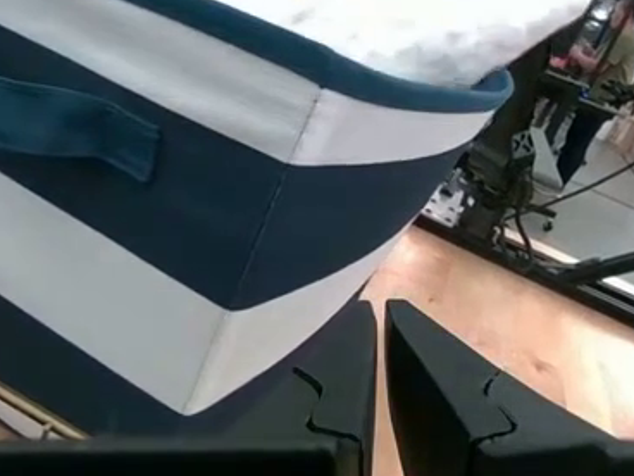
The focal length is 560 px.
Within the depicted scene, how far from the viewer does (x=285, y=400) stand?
6.7 cm

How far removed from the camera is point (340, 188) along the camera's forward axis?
0.678 feet

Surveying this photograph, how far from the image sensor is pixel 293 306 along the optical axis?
0.837ft

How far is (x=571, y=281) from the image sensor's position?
0.776 m

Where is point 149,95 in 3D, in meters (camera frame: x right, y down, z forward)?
(-0.056, -0.047, 0.184)

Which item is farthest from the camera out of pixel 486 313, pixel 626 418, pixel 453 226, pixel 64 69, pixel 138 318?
pixel 453 226

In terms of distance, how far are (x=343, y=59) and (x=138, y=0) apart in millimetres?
67

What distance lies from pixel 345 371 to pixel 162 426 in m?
0.196

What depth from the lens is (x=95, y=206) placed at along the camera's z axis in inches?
8.51

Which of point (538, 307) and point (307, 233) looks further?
point (538, 307)

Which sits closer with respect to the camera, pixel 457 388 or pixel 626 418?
pixel 457 388

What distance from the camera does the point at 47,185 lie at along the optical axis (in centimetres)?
22.5

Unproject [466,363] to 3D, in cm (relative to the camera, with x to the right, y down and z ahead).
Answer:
(2.1, 1.7, 7.7)

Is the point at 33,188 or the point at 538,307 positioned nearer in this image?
the point at 33,188

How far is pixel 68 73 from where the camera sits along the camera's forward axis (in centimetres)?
19.5

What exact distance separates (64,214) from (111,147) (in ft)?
0.156

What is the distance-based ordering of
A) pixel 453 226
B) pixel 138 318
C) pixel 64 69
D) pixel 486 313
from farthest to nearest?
pixel 453 226 → pixel 486 313 → pixel 138 318 → pixel 64 69

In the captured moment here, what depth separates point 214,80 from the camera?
17.3 centimetres

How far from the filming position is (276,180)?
0.590ft

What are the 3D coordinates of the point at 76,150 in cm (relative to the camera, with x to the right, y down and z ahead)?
(-8.5, -3.1, 19.7)

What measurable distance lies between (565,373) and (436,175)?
0.397 metres

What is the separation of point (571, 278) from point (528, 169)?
0.163 metres

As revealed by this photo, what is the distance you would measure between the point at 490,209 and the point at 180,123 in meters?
0.682
